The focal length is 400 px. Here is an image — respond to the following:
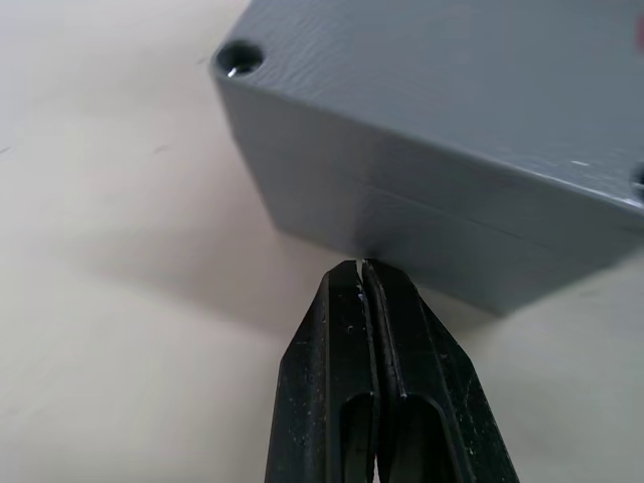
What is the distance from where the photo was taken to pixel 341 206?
76mm

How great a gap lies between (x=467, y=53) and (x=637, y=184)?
0.031 metres

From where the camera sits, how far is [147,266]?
0.106 m

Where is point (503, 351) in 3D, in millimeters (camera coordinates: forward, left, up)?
(95, -44, -27)

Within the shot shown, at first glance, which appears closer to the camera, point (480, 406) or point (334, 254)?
point (480, 406)

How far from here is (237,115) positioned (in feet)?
0.211

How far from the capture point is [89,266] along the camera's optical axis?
0.107 metres

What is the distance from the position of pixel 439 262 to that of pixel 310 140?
0.037 m

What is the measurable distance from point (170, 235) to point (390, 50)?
0.076 meters

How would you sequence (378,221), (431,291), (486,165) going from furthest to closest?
(431,291) → (378,221) → (486,165)

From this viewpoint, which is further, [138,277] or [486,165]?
[138,277]

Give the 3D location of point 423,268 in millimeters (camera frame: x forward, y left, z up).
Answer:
(86, -22, -6)

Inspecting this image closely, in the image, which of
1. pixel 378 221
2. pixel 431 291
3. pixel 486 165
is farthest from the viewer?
pixel 431 291

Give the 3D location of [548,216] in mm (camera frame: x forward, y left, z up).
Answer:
(57, -33, 3)

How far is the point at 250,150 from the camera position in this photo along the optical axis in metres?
0.071

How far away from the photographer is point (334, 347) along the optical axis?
0.206 feet

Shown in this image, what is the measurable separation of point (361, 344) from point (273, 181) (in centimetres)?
3.6

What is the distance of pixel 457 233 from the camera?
0.224 ft

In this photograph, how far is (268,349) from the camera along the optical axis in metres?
0.096

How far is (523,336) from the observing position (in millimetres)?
96

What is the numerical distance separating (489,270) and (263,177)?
0.155 feet

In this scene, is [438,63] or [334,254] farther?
[334,254]

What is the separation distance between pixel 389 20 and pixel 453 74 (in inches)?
0.55
